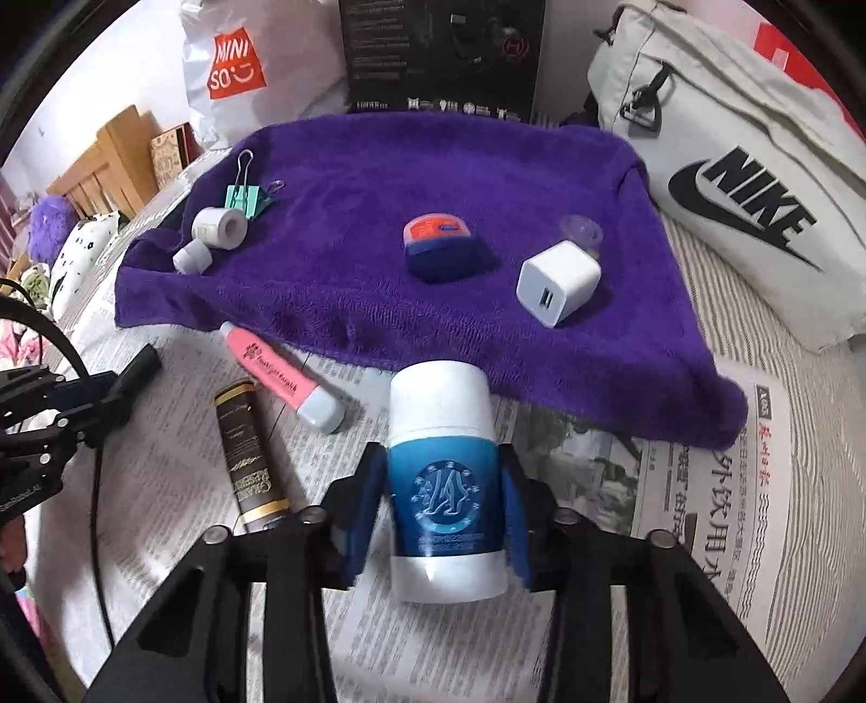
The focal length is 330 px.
To be placed on the white charger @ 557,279, does the pink tube have to go down or up in the frame? up
The white charger is the destination. Which way should the pink tube be pushed: left or right? right
In camera terms, the target is the newspaper @ 166,486: what left/right, up/down and forward/back move should the small white cap @ 437,399 make to get there? left 13.3 centimetres, then down 4.8 centimetres, then forward 1.1 centimetres
